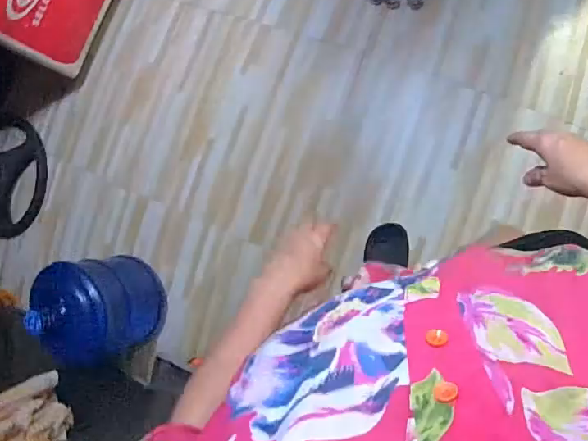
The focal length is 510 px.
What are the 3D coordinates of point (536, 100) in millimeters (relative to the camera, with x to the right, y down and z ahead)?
(649, -319, 1217)

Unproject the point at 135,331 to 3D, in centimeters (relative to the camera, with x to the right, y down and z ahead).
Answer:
(-44.1, 30.6, 131.0)

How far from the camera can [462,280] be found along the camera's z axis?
310mm

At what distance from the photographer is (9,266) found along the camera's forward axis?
1566 millimetres

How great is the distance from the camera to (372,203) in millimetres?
1312

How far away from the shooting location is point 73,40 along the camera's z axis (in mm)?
1315

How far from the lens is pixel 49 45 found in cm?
123.3

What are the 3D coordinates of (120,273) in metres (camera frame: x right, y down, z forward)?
(-0.453, 0.143, 1.251)

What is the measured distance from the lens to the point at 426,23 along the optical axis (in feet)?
4.200

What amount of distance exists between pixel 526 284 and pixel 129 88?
4.528 feet

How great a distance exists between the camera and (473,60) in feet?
4.139

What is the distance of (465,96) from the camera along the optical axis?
1.266m

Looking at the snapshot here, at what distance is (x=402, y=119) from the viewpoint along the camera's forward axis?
1291 millimetres
